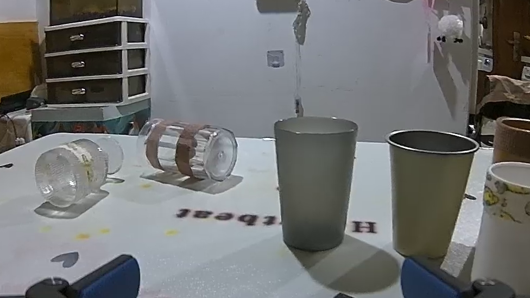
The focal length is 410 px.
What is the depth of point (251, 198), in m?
0.500
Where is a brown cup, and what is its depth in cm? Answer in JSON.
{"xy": [519, 140], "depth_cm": 31.1}
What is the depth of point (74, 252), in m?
0.358
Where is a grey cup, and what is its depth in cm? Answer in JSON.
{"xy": [314, 150], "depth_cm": 33.7}
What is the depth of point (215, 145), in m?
0.536
